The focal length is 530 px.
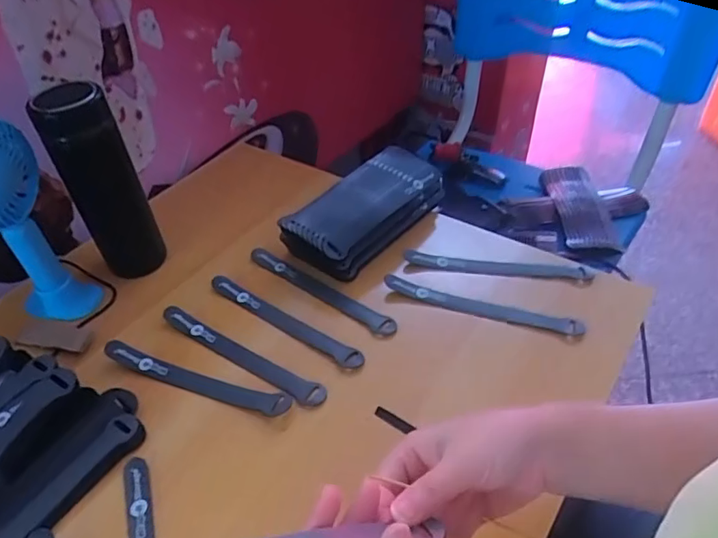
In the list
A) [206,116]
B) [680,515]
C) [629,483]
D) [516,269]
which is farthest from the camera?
[206,116]

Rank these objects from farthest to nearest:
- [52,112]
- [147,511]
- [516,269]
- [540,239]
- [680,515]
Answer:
[540,239]
[516,269]
[52,112]
[147,511]
[680,515]

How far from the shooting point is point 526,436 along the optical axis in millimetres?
337

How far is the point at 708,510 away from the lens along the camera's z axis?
244 mm

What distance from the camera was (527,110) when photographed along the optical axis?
5.805 ft

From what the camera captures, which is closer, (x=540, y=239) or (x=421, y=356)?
(x=421, y=356)

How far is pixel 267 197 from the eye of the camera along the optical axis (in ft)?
2.56

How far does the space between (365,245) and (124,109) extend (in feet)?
1.39

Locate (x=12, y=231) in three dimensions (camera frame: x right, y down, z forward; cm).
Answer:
(-35.9, -3.9, 52.9)

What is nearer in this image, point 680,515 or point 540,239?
point 680,515

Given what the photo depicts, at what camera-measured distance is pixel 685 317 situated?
1.49m

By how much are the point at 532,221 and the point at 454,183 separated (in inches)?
7.00

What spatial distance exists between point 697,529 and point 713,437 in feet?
0.53

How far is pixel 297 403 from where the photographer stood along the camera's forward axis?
0.48m

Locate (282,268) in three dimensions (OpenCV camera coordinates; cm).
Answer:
(-9.1, 0.0, 61.9)

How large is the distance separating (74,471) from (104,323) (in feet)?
0.58

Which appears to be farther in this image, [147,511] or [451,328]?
[451,328]

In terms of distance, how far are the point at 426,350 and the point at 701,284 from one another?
1491 mm

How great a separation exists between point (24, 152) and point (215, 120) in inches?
15.71

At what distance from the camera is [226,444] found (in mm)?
442

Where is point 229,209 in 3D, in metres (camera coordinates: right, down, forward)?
(-0.193, -0.089, 0.774)

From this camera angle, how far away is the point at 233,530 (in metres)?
0.39

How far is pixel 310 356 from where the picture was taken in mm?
516
